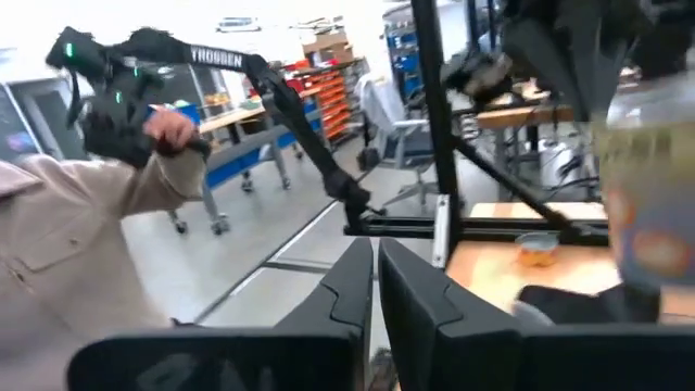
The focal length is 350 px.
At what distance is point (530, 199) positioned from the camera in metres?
0.674

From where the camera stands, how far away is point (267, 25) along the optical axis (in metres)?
5.023

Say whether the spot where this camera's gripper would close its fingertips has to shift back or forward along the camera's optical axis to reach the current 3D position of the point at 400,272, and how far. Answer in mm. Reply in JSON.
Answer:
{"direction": "back", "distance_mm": 26}

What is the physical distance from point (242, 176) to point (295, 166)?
812 millimetres

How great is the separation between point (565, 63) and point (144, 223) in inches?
193.21

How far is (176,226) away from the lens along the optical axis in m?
3.646

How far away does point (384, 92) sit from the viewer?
2691mm

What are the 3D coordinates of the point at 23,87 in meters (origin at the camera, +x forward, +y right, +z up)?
(3.468, -3.209, 1.072)

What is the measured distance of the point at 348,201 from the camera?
890 millimetres

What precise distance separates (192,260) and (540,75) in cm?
320.5

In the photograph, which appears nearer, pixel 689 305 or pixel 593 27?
pixel 593 27

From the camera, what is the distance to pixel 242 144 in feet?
12.508

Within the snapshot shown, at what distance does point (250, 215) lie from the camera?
376.5cm

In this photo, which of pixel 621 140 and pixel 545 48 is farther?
pixel 545 48

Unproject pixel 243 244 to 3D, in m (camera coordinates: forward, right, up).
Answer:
(3.099, -0.899, -0.437)

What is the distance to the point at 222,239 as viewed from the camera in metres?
3.309

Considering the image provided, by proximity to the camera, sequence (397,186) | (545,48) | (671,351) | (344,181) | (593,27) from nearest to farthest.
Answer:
(671,351) → (593,27) → (545,48) → (344,181) → (397,186)

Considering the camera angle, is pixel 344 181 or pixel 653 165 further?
pixel 344 181

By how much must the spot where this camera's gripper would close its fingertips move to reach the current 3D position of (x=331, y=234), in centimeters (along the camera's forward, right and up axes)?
(286.6, -13.0, -30.8)

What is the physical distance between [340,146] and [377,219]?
15.982 ft

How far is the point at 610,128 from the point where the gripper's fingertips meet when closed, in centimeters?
16.9

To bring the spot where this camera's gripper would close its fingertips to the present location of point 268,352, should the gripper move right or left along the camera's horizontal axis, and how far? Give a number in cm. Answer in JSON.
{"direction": "left", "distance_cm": 1.8}

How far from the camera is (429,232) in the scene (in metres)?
0.810

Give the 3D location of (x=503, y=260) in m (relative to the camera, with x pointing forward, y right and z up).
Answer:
(0.676, 0.304, -0.125)

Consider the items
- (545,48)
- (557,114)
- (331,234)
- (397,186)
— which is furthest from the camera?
(397,186)

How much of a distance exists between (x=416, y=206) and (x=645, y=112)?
2.930 meters

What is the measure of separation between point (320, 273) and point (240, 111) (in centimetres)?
247.0
